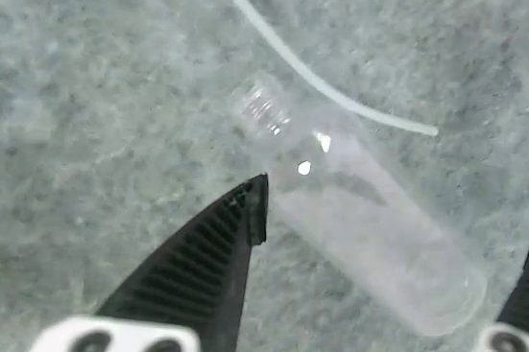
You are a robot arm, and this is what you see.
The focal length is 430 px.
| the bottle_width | 2 inches |
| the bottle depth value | 7 inches |
